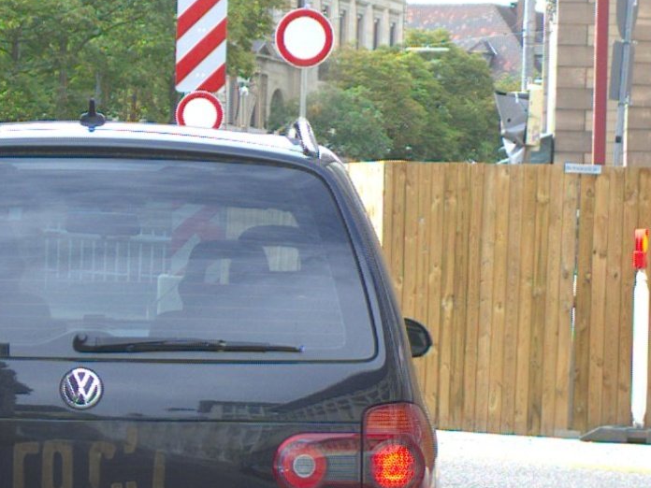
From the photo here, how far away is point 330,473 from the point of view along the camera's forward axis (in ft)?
23.1

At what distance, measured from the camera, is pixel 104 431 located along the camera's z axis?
6964 mm

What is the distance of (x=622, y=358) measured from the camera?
77.4ft

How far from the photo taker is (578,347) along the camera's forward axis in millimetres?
23680

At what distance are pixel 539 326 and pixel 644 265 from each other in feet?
3.00

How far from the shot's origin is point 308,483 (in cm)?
706

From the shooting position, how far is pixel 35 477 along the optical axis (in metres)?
6.99

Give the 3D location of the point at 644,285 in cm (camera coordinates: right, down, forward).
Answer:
(232, 30, 2351)

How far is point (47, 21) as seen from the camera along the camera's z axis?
217 ft

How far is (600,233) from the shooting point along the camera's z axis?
77.5 feet

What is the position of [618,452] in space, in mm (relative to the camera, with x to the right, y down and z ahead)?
(1968, 1389, 21672)

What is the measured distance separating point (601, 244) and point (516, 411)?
1390mm

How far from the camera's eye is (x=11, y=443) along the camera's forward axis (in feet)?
22.8

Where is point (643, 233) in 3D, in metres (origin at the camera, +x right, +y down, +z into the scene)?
(2.32, -0.08, 23.56)
